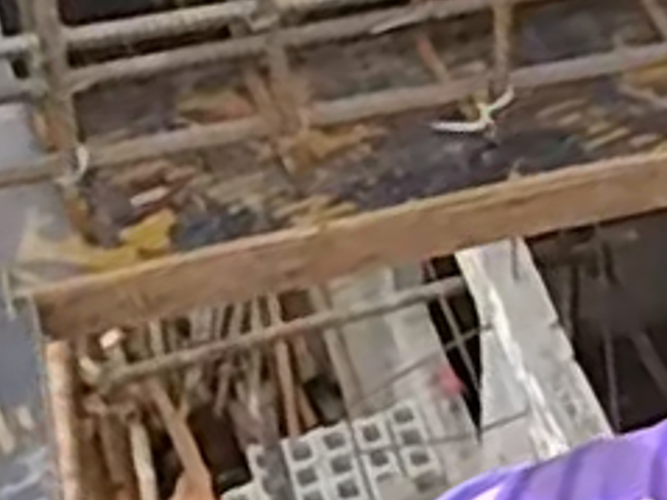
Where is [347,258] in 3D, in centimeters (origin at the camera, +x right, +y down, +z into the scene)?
(1.0, 0.6, 106.0)

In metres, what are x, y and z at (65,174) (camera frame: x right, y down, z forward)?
(-0.167, -0.047, 1.029)

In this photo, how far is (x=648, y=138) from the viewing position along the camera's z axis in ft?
3.615

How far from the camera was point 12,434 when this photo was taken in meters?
0.943

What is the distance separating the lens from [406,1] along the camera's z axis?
3.849 ft

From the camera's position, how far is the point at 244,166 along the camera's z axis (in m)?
1.104

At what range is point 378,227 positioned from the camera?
41.65 inches

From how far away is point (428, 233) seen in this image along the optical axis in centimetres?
106.6

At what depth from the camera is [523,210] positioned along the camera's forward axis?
108.0 cm

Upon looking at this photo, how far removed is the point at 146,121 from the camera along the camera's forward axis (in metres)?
1.168

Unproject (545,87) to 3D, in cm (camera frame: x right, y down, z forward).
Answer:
(15.6, -11.9, 113.8)

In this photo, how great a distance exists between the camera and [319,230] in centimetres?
104.7
